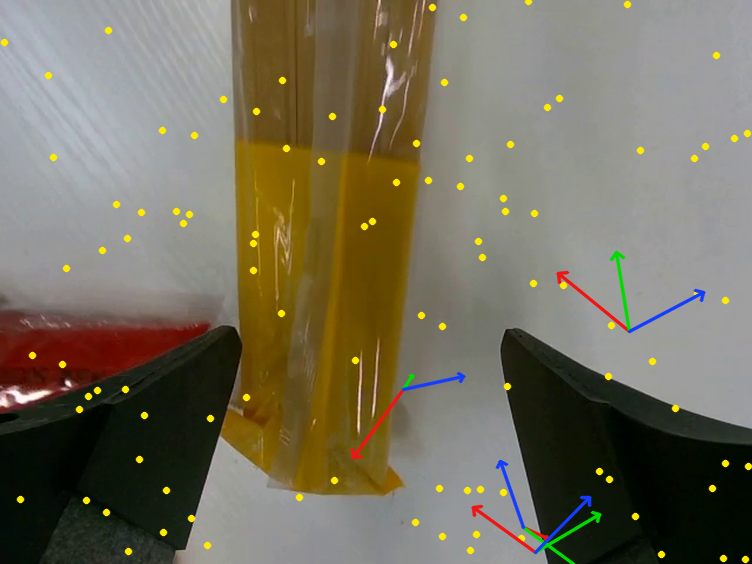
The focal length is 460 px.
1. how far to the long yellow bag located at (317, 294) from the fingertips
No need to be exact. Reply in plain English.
The straight-line distance between the gripper tips and the long yellow bag located at (317, 294) is 2 cm.
